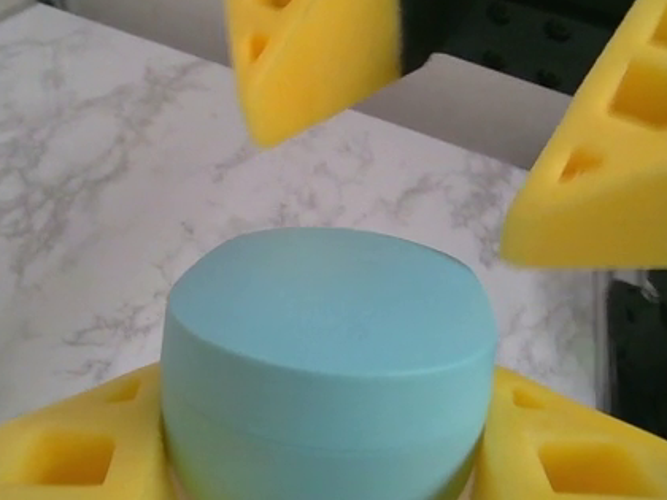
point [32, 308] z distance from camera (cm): 43.6
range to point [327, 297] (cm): 6.9
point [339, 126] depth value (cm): 68.2
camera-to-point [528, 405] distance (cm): 7.8
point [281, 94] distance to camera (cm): 12.4
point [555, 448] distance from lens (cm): 6.8
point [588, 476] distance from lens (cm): 6.9
